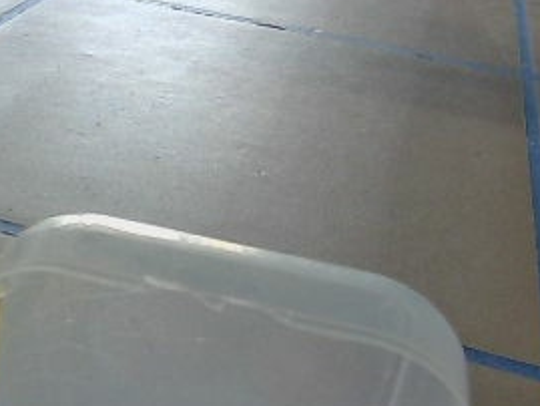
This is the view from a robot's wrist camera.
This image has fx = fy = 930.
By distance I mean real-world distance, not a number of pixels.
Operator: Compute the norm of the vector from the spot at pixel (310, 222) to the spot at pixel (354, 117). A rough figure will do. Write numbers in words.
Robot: sixteen centimetres
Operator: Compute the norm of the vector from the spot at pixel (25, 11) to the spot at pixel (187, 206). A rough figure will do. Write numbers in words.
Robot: thirty-three centimetres
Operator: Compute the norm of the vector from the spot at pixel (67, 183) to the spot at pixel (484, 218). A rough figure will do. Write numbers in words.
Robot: twenty-three centimetres
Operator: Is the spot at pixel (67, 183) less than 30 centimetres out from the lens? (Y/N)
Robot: N
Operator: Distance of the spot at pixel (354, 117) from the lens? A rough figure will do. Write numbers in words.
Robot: sixty-five centimetres
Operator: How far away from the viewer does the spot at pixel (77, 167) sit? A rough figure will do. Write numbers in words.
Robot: fifty-two centimetres
